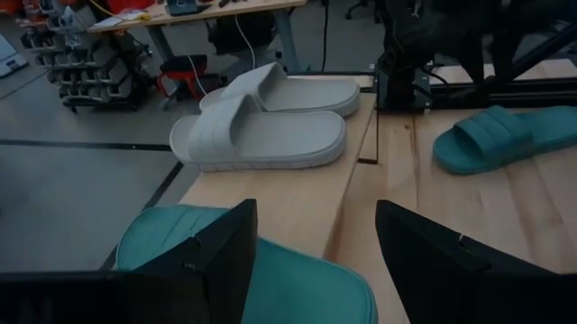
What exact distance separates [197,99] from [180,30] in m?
0.82

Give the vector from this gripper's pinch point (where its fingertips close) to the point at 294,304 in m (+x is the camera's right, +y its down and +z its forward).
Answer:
(-0.007, 0.095, 0.127)

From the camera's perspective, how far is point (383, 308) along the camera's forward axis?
1.221ft

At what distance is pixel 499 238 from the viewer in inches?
16.01

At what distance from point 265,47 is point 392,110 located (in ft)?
7.07

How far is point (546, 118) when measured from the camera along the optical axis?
0.51 meters

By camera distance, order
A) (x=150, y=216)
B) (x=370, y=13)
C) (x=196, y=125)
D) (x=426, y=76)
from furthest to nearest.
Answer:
(x=370, y=13) > (x=426, y=76) > (x=196, y=125) > (x=150, y=216)

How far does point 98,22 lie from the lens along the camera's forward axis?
7.656 feet

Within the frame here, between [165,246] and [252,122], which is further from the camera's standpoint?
[252,122]

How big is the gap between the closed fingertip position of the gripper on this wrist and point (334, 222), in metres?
0.21

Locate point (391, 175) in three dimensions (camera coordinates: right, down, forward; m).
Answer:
(0.184, 0.021, 0.529)

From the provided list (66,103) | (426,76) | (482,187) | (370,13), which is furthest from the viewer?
(370,13)

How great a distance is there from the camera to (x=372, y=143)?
1.968 ft

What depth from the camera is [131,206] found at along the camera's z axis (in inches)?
72.52

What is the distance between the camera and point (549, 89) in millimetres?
589

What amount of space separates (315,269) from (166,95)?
2.81m

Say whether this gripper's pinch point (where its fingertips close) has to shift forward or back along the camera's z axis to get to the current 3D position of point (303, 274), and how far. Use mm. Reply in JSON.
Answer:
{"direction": "forward", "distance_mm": 141}

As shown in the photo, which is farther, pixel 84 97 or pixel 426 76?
pixel 84 97

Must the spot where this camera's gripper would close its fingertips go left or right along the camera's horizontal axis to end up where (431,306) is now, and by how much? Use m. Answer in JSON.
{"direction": "right", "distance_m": 0.025}

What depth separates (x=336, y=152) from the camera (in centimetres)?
36.0

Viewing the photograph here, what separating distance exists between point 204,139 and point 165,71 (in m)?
2.51

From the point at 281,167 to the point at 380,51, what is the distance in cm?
269.8

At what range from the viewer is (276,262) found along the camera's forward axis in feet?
0.86

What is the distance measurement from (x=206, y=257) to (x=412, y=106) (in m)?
0.66

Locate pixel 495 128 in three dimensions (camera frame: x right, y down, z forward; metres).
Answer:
(0.337, -0.060, 0.476)

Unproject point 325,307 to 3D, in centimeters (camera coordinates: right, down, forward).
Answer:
(2.7, 11.2, 22.7)

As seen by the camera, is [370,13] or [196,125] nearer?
[196,125]
